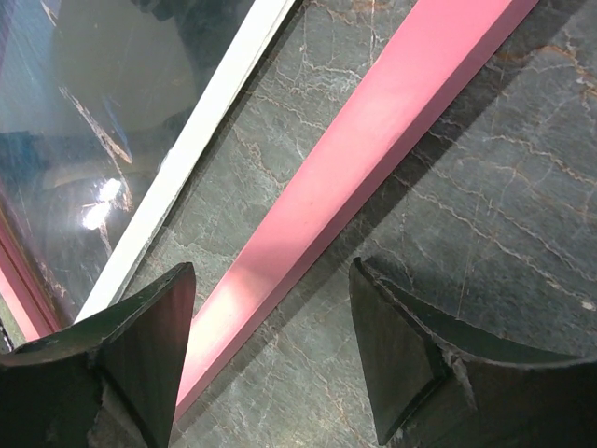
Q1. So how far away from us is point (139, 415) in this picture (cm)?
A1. 8.6 cm

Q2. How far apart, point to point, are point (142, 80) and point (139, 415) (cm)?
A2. 16.6 cm

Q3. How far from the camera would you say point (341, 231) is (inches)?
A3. 6.1 in

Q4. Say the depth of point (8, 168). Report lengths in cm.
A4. 29.5 cm

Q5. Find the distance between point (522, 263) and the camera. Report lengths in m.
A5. 0.125 m

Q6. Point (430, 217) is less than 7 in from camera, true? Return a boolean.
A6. true

